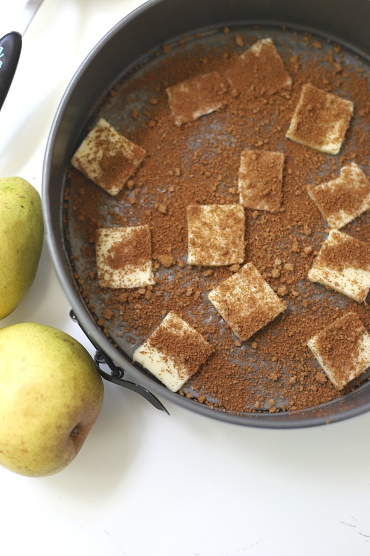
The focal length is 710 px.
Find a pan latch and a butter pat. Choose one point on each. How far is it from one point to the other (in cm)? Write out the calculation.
Pan latch: pixel (120, 374), depth ≈ 43.6 cm
Butter pat: pixel (173, 352), depth ≈ 44.2 cm
Difference across the image ≈ 3.5 cm
Depth difference = 44.2 - 43.6 = 0.6 cm
Straight-line distance = √(difference across the image² + depth difference²) = √(3.5² + 0.6²) = 3.6 cm
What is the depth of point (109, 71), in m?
0.46
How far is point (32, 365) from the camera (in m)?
0.40
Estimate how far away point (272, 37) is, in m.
0.48
